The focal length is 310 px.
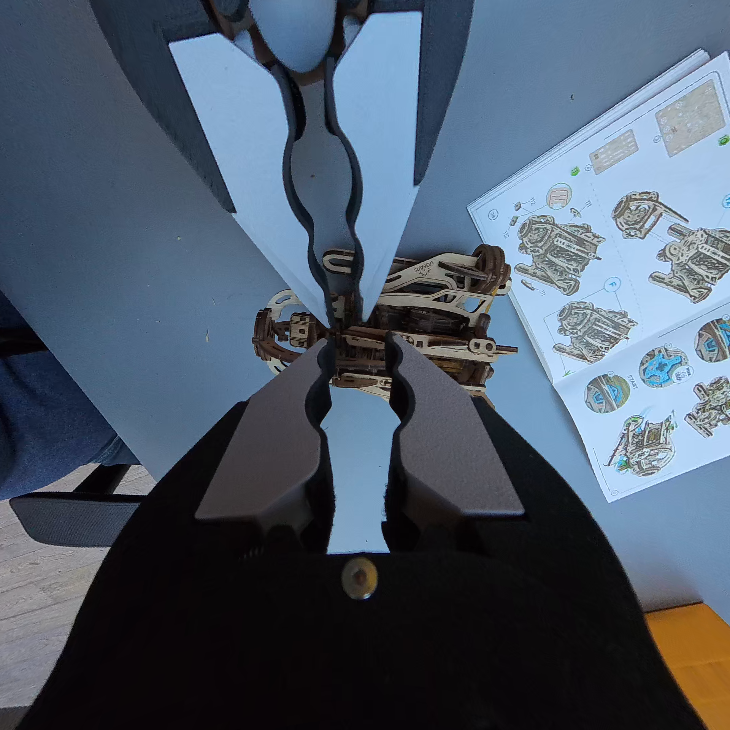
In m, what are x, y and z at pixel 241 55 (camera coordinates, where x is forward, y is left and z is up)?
(0.079, 0.032, 0.080)

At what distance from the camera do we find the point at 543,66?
175 millimetres

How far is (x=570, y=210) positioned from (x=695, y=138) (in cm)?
7.3

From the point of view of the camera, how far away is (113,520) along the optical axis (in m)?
0.44

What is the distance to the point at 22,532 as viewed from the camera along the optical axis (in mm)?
1334

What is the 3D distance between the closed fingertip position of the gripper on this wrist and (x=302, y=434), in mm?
79

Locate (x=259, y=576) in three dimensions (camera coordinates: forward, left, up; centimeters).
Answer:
(5.0, 1.7, -3.5)

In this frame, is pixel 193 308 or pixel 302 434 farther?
pixel 193 308

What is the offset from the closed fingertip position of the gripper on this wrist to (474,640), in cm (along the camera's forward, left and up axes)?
(-11.0, -1.7, -5.2)

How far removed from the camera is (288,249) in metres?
0.12

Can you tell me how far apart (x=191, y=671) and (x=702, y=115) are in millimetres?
318

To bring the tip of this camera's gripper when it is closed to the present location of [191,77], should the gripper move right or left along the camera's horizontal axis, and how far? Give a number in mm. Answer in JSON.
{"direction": "left", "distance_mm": 44}

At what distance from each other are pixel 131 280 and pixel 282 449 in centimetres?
22.7

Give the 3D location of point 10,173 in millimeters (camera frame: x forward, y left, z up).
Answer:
(200, 232, 125)

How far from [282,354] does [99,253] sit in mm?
177

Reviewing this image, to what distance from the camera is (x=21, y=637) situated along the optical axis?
1.62 meters

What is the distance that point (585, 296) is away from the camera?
218 mm

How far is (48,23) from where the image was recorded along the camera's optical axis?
17.1 centimetres

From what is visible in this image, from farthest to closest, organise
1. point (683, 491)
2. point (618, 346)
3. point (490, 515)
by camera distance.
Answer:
point (683, 491) > point (618, 346) > point (490, 515)

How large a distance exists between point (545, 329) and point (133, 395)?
0.34m

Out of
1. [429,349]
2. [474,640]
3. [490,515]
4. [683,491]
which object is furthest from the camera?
[683,491]

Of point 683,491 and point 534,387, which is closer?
point 534,387

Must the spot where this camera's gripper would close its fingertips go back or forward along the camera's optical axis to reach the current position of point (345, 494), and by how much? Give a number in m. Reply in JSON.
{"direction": "forward", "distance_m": 0.146}

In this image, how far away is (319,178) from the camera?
0.650ft

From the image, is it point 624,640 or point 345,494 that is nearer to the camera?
point 624,640

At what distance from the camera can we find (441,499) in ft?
0.22

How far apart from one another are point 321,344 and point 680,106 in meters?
0.25
